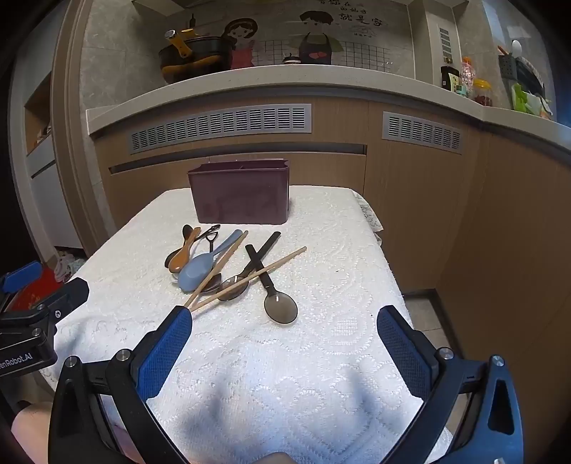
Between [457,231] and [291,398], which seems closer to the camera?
[291,398]

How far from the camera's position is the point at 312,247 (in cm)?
33.9

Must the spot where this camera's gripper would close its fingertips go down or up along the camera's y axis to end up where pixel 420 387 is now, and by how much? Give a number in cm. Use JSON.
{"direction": "down", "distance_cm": 1.8}

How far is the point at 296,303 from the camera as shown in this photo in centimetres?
24.4

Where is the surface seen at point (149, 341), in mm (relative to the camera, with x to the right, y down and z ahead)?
(-56, 42, 72)

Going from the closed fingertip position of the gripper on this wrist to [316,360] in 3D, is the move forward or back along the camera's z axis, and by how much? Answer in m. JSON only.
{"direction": "forward", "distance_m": 0.051}

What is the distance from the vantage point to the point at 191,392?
148mm

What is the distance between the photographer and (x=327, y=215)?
0.429m

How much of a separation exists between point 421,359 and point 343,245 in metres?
0.286

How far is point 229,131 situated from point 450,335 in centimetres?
106.5

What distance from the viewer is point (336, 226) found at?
0.393 m

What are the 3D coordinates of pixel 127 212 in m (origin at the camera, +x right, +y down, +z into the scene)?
(-0.607, -0.114, 0.693)

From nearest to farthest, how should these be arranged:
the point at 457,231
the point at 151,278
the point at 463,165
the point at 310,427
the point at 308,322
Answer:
the point at 310,427
the point at 308,322
the point at 151,278
the point at 463,165
the point at 457,231

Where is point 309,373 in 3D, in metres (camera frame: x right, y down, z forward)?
(0.023, 0.117, 0.170)

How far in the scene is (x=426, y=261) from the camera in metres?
0.700

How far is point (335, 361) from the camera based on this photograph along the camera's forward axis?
0.584 ft

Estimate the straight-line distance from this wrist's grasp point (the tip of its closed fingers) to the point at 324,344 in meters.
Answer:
0.099

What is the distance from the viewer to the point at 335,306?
0.237m

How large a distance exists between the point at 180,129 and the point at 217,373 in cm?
62.5

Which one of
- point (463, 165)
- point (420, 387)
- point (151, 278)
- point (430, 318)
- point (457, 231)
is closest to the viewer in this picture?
point (420, 387)

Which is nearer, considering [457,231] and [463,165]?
[463,165]

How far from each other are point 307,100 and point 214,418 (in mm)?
623

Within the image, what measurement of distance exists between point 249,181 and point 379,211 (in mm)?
433

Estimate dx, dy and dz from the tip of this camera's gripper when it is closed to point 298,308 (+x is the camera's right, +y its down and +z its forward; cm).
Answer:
(1.5, 3.8, 10.8)

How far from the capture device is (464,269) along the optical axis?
23.33 inches

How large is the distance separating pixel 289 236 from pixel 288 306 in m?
0.162

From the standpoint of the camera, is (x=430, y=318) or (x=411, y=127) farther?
(x=430, y=318)
